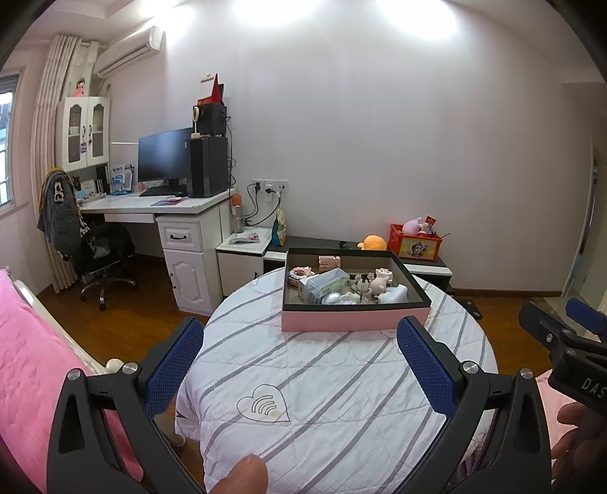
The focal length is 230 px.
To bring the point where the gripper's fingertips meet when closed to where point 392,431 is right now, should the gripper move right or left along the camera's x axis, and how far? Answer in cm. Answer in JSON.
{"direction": "right", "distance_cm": 12.0}

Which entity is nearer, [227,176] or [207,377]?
[207,377]

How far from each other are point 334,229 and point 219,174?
0.859 meters

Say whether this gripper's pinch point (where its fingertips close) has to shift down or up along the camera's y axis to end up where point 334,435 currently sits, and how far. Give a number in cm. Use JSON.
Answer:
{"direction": "down", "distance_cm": 18.9}

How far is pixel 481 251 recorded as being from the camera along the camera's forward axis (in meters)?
1.502

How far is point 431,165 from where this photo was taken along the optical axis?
134.3 cm

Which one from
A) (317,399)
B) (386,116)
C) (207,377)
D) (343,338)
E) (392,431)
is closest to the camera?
(392,431)

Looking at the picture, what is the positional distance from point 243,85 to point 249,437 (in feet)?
5.806

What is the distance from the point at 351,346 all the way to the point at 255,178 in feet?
4.651

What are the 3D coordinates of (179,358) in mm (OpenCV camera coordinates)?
(-49, 44, 80)

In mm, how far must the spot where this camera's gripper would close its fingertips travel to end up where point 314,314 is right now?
262

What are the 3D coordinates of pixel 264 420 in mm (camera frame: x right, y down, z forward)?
(-41, 212, 233)

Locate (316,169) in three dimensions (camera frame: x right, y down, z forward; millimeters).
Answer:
(119, -534, 1480)

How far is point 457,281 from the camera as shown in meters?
1.628

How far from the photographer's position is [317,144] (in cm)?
141.3

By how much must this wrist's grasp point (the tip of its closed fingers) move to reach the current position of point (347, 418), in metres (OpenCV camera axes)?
(0.063, 0.181, 0.107)

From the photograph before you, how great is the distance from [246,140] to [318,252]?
1217mm

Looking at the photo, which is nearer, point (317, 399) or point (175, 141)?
point (317, 399)

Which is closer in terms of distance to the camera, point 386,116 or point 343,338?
point 343,338

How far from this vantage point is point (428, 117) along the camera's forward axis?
1218 millimetres

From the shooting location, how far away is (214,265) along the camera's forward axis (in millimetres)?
1366

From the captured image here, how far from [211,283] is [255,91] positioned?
51.64 inches

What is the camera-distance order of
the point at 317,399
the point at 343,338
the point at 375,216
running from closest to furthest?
the point at 317,399 < the point at 343,338 < the point at 375,216

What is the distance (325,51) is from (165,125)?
4.368 feet

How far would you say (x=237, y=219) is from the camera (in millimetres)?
1549

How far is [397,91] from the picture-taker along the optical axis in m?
1.186

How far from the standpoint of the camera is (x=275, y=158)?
1484 millimetres
